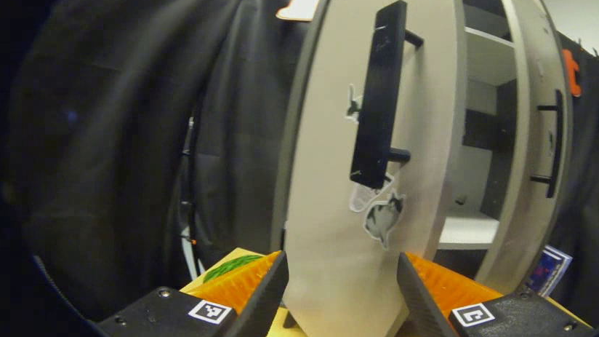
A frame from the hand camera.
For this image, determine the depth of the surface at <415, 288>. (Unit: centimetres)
8.9 cm
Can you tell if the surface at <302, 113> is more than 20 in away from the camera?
no
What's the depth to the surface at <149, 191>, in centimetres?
57.4 cm
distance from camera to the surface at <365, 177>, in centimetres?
13.1 cm
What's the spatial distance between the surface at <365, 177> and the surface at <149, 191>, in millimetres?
660 mm
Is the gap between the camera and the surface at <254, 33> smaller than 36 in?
yes
